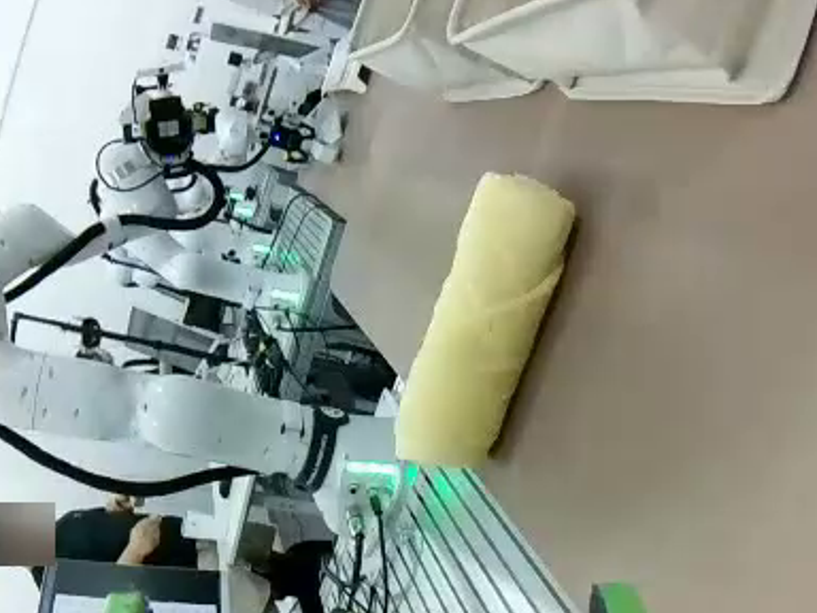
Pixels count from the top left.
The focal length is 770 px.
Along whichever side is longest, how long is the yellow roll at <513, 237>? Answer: 9 inches.
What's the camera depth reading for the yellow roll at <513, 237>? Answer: 21 inches.
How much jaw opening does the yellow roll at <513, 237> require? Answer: 3 inches.
